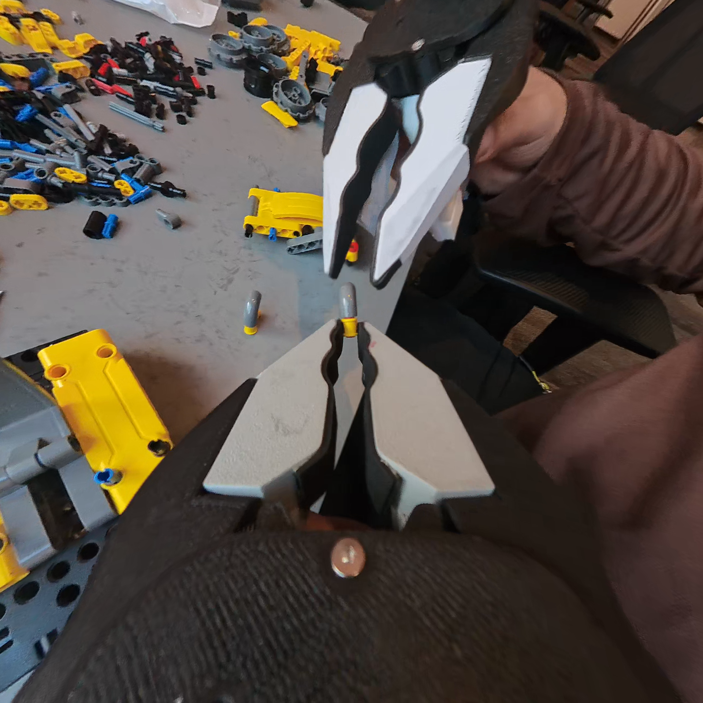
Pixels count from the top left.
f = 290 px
Who's closer to the camera, the surface at x=87, y=466 or the surface at x=416, y=301?
Answer: The surface at x=87, y=466.
Who's closer to the camera, the grey table at x=190, y=285 or the surface at x=235, y=49?
Answer: The grey table at x=190, y=285.
Who's closer to the camera, the surface at x=646, y=28 or the surface at x=190, y=384?
Answer: The surface at x=190, y=384.
Who's closer to the camera, the surface at x=61, y=303 or the surface at x=243, y=85?
Answer: The surface at x=61, y=303.
